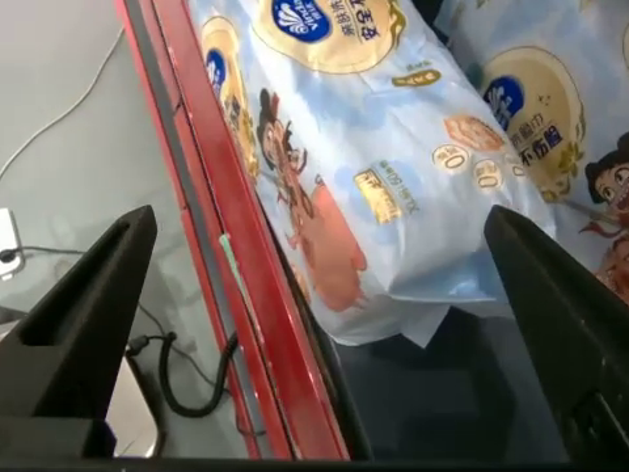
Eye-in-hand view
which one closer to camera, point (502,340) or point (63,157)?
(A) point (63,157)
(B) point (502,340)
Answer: (B)
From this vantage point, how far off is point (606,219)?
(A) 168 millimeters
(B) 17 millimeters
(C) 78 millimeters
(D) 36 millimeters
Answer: (A)
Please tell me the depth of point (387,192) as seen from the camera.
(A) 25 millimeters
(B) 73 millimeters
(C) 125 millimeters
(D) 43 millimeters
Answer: (C)
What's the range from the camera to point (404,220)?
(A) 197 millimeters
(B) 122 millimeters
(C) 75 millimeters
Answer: (B)
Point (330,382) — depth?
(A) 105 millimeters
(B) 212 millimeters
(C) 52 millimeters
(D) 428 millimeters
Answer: (B)
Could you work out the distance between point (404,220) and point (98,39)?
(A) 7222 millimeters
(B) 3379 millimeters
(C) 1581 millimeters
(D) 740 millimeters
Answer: (C)
